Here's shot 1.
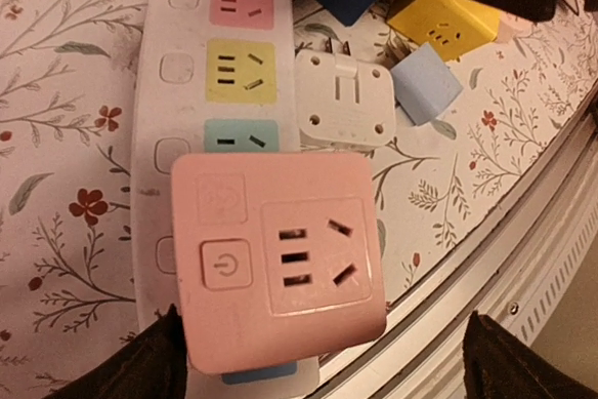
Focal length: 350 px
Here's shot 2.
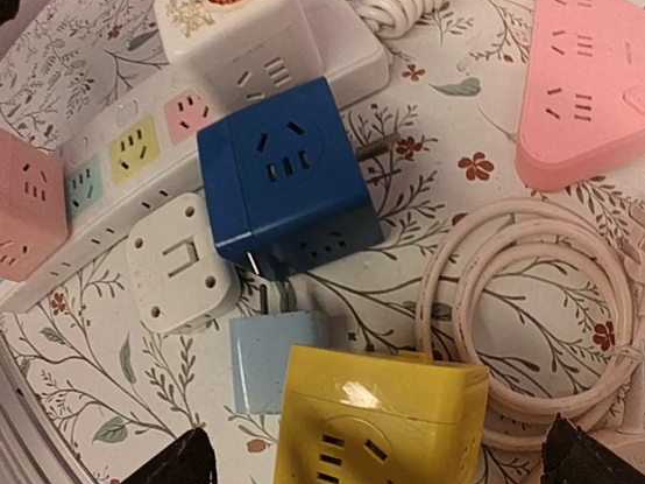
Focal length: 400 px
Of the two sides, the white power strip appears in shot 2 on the left.
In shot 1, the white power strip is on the left.
